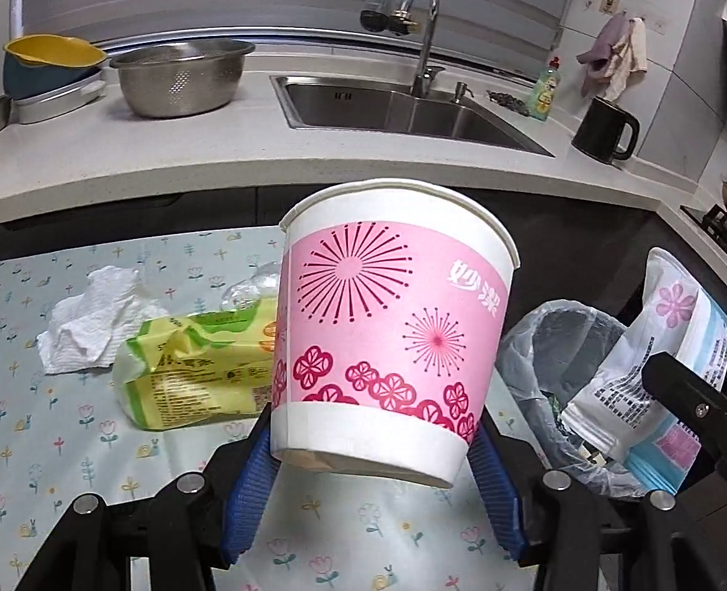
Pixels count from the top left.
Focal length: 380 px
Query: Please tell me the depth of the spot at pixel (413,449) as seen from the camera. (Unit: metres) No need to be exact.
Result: The camera is 0.08 metres from the spot at pixel (413,449).
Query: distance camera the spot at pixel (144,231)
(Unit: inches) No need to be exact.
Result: The depth is 18 inches.
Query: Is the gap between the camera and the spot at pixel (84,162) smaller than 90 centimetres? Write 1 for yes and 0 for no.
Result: 1
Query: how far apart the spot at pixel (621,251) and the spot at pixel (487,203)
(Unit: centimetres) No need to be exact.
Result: About 60 centimetres apart.
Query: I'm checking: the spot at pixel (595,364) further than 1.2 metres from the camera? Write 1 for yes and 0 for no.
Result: 0
